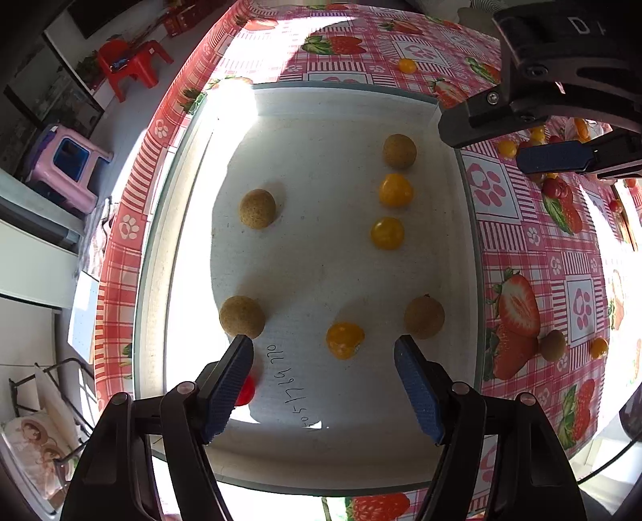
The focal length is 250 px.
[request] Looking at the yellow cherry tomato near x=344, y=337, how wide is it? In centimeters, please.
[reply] 1.9 cm
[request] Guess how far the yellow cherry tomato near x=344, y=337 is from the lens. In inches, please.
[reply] 5.3 in
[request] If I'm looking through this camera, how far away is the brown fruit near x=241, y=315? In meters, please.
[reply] 0.132 m
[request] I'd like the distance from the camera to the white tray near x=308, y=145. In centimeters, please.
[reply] 18.0 cm
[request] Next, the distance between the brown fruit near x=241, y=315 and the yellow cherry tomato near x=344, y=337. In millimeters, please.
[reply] 59 mm
